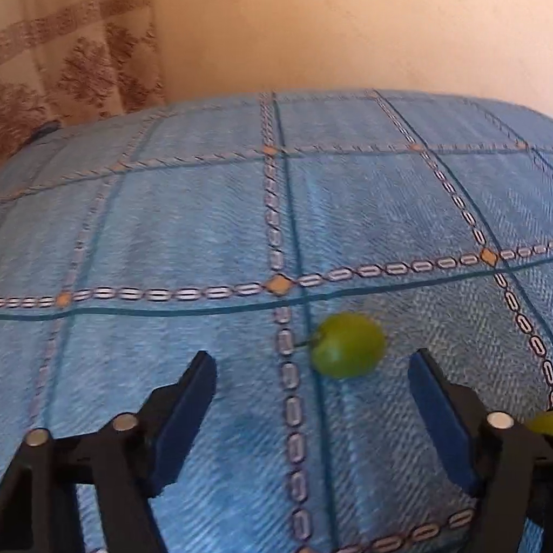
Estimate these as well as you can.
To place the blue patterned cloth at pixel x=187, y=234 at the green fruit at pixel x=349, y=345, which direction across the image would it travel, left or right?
Right.
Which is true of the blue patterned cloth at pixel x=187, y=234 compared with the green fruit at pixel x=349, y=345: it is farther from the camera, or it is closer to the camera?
Farther.
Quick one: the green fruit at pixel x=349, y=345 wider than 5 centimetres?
No.
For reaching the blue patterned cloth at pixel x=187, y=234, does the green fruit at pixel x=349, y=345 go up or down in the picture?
Up.
